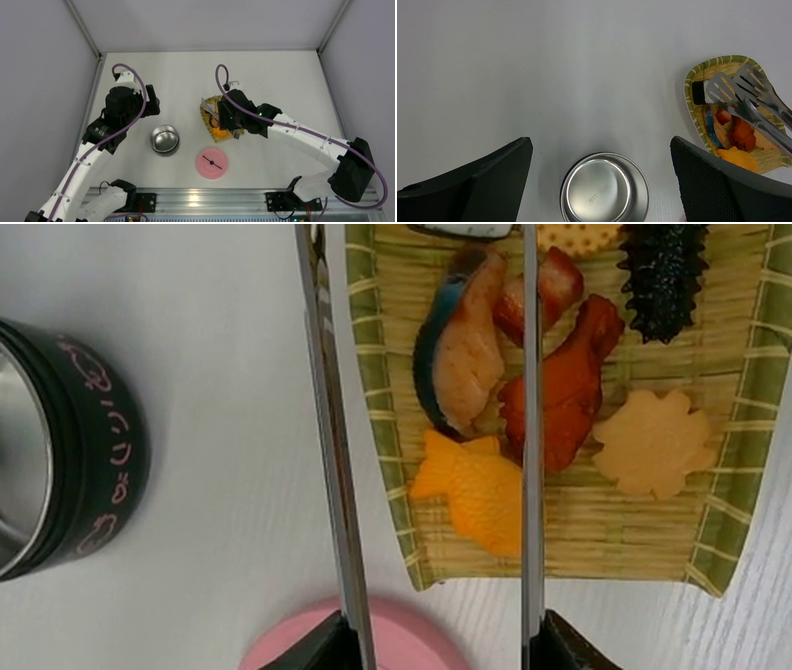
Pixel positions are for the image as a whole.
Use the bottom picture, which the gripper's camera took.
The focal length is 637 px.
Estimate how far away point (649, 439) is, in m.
0.239
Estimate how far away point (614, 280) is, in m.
0.252
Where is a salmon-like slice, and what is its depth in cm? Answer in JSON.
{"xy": [461, 355], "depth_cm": 25.4}
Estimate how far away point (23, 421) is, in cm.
31.7
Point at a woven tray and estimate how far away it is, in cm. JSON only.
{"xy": [749, 461], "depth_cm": 23.2}
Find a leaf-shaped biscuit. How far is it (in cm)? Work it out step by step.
Location: (650, 441)
Edge pixels: (616, 482), (692, 409)
Size in the image = √((692 - 616)² + (482 - 409)²) = 105 px
Physical size ≈ 3.8 cm
Distance = focal length × physical size / size in the image = 637 × 3.8 / 105 = 23.1 cm
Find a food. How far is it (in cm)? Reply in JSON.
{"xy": [570, 383], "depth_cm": 23.6}
